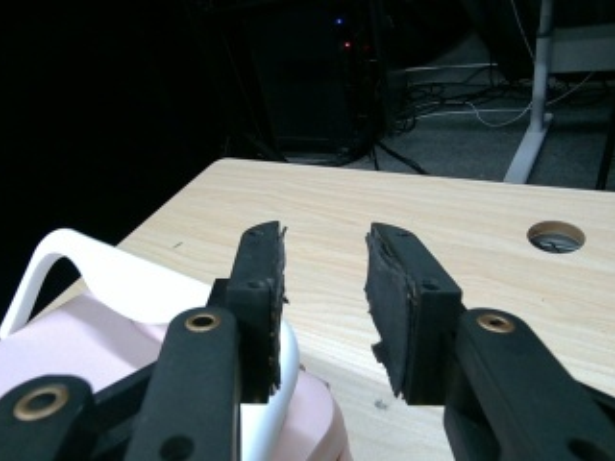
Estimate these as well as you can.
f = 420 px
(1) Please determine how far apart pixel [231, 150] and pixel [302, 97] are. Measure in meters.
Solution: 0.36
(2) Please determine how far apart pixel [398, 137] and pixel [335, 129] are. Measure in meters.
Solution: 0.35
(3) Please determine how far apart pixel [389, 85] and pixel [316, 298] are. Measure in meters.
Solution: 1.50
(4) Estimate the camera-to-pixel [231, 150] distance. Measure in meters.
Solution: 1.63
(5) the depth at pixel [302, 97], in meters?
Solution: 1.68
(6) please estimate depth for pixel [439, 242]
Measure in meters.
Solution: 0.46
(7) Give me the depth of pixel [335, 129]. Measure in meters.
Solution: 1.75
